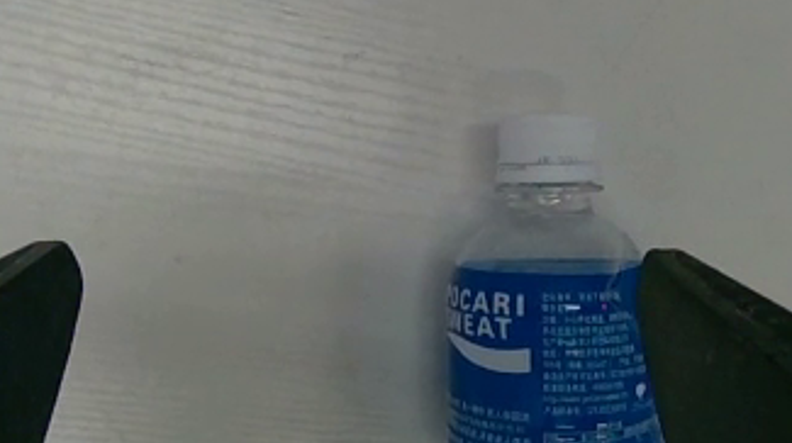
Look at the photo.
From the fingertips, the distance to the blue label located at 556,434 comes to 5.0 in.
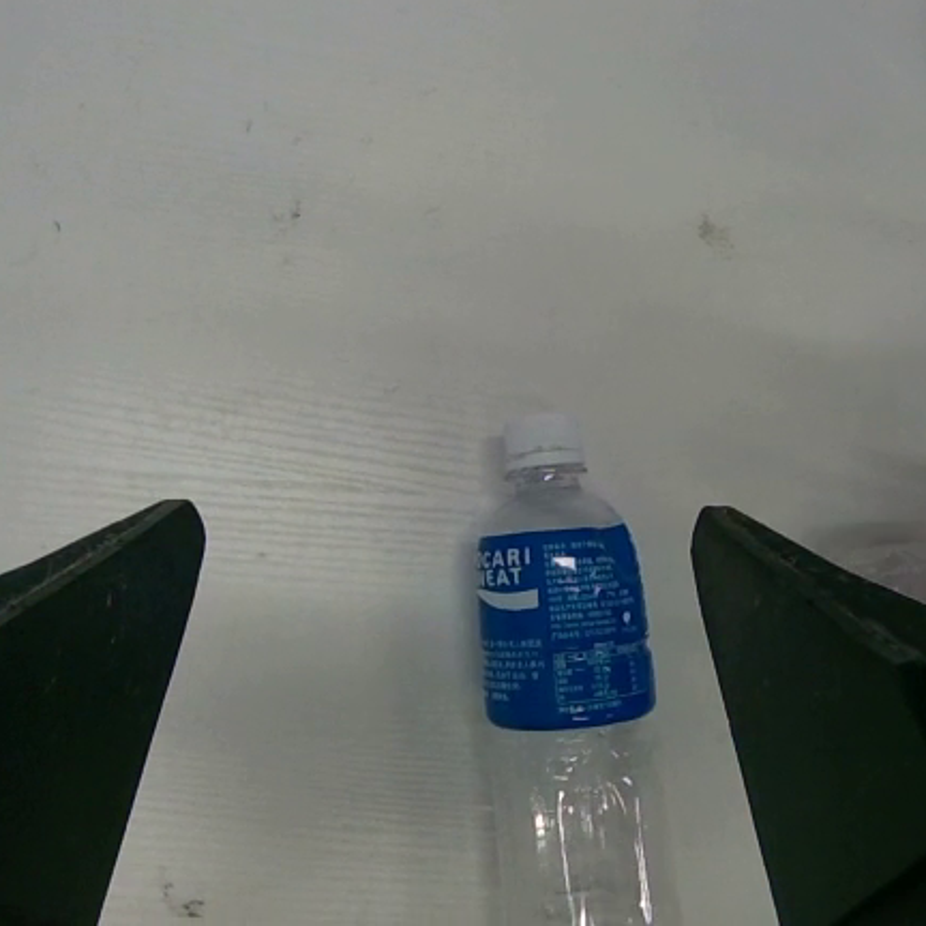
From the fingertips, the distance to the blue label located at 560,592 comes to 5.9 in.
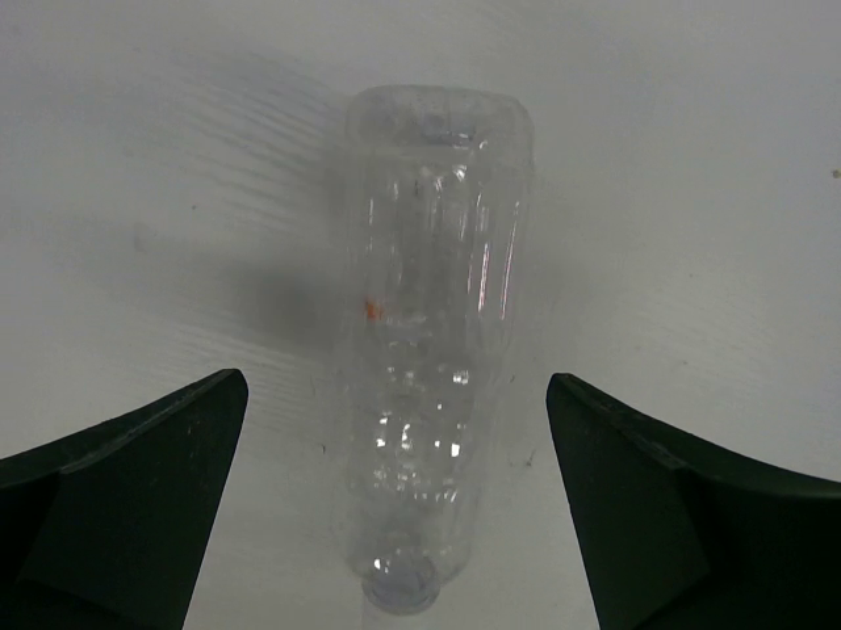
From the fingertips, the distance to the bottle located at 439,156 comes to 4.0 in.
